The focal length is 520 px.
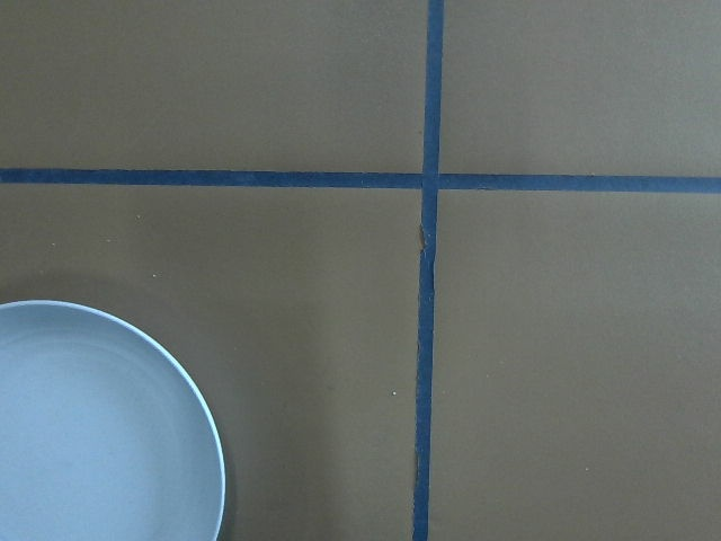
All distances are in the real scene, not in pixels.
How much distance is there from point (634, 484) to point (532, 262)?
0.164 m

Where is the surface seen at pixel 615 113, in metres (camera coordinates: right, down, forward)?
(0.162, -0.100, 0.333)

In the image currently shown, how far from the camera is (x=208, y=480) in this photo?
13.20 inches

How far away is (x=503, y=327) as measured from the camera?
0.343 m

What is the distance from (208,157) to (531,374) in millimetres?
256

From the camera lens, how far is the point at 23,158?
0.345 metres

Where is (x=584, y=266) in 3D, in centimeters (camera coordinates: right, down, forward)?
(14.5, -0.1, 33.9)

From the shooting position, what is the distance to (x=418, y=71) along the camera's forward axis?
335mm

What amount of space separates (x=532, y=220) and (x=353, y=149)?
0.411ft

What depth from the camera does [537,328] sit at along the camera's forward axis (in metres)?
0.342

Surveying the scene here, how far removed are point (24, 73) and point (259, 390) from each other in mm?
261

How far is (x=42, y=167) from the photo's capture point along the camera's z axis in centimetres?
34.5

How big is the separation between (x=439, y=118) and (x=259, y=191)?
12.6 cm

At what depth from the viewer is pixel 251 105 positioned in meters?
0.339

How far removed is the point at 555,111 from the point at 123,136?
0.282m

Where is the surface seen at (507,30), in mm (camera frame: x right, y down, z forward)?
(93, -152, 332)

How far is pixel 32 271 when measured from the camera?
350 millimetres

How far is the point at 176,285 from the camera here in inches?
13.68
